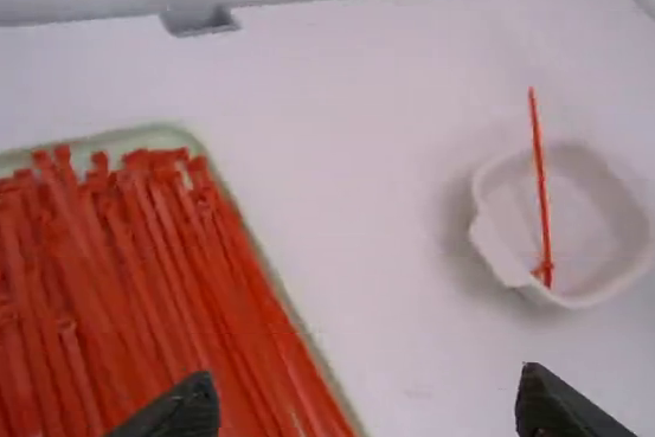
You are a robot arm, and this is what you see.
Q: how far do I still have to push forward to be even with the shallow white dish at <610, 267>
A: The fingertips would draw even with the shallow white dish at <610, 267> after a forward move of 29 centimetres.
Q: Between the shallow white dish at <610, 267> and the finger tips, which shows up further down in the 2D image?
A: The finger tips are further down in the 2D image.
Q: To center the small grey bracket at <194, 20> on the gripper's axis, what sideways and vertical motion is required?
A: The alignment correction needed for the small grey bracket at <194, 20> in the gripper frame is 16 centimetres left and 5 centimetres up.
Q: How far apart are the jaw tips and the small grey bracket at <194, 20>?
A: The gap between the jaw tips and the small grey bracket at <194, 20> is about 43 centimetres.
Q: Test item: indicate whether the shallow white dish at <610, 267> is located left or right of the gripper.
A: Compared with the jaws, the shallow white dish at <610, 267> is off to the right.
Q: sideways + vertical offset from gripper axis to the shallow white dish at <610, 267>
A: The in-plane displacement from the gripper axis to the shallow white dish at <610, 267> amounts to 22 centimetres right and 15 centimetres down.
